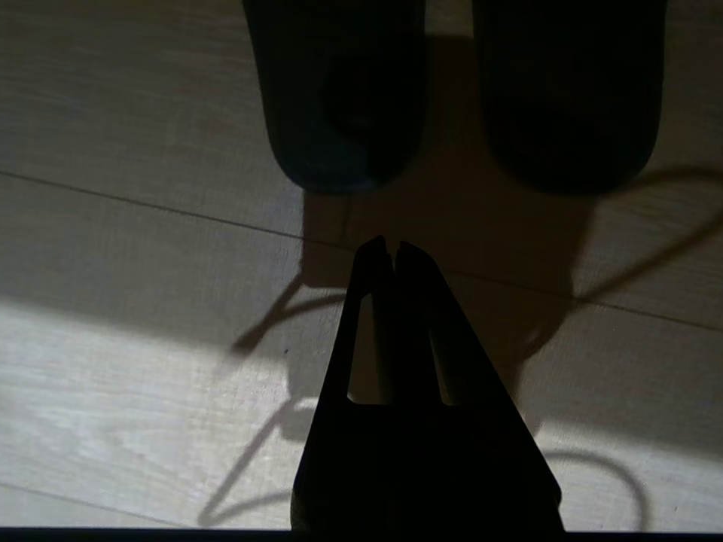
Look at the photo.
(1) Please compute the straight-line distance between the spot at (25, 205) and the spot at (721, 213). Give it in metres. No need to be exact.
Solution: roughly 0.38 m
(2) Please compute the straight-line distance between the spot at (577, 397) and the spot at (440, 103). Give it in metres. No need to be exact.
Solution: roughly 0.18 m
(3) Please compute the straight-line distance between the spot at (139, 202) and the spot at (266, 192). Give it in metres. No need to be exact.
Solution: roughly 0.07 m
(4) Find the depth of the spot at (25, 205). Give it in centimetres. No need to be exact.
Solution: roughly 27 cm
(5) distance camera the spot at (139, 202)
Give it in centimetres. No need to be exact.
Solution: roughly 26 cm
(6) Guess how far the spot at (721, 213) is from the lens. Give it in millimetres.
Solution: roughly 257 mm
